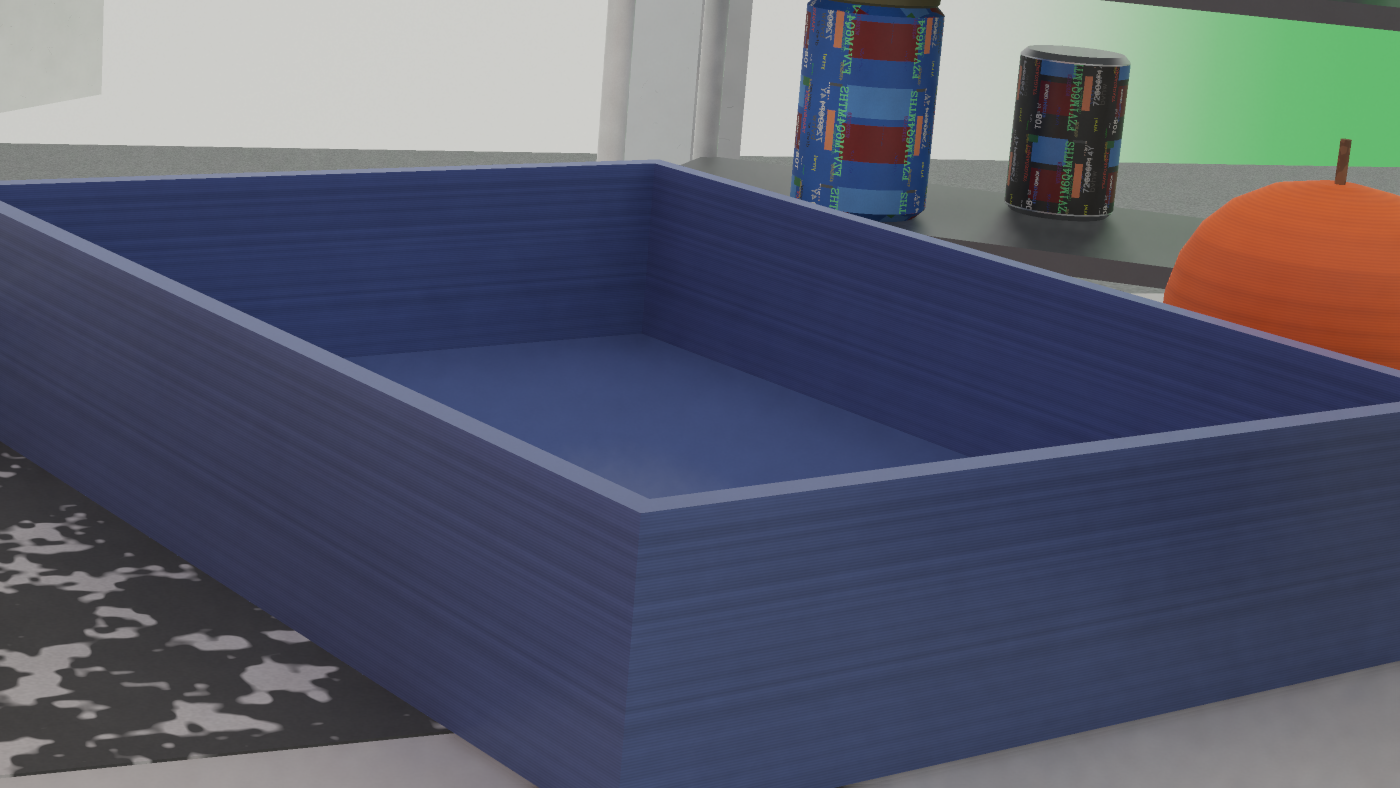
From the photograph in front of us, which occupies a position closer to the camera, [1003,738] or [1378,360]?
[1003,738]

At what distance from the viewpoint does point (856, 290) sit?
0.595 meters

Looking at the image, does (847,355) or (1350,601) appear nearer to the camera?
(1350,601)

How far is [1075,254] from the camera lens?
1603 mm

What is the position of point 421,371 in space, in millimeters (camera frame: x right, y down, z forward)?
(-66, -5, 605)

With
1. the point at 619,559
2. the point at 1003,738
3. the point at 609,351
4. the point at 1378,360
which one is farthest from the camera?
the point at 609,351

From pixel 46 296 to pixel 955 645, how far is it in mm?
209

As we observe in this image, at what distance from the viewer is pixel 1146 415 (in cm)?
52.5

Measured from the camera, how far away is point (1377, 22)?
1.518 metres

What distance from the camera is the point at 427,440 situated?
0.393m

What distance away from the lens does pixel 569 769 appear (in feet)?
1.209

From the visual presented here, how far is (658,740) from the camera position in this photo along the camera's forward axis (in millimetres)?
361

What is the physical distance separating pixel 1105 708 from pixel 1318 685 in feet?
0.172

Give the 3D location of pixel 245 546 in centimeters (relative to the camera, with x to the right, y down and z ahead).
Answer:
(-7.9, 2.6, 44.5)

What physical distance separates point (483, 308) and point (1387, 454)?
256mm

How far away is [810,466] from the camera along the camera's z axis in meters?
0.550

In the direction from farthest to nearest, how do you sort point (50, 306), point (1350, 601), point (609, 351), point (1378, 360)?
1. point (609, 351)
2. point (1378, 360)
3. point (50, 306)
4. point (1350, 601)

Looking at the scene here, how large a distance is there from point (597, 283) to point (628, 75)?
40.38 inches

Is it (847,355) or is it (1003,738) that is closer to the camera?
(1003,738)

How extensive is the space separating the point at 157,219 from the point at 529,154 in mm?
4745

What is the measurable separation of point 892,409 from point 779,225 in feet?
0.189

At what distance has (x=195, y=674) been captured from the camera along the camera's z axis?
40.9 cm

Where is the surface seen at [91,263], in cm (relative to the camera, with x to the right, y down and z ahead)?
(-11.5, -2.5, 48.7)
